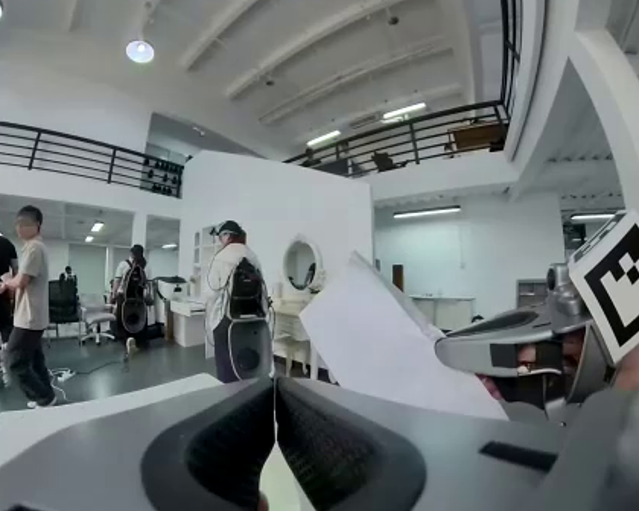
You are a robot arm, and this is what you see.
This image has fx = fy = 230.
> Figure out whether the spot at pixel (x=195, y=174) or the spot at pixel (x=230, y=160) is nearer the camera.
The spot at pixel (x=230, y=160).
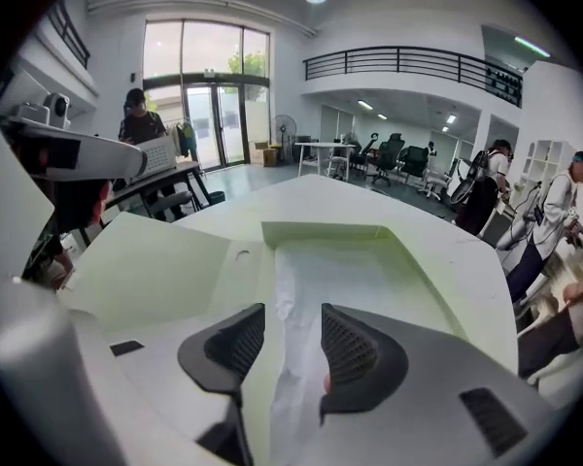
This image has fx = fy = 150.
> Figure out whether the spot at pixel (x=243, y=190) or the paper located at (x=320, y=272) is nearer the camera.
The paper located at (x=320, y=272).
